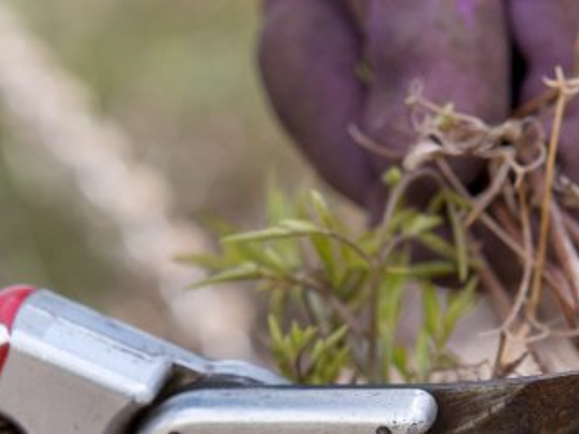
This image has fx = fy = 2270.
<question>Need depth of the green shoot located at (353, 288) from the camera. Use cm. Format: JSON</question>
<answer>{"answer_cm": 39.5}</answer>
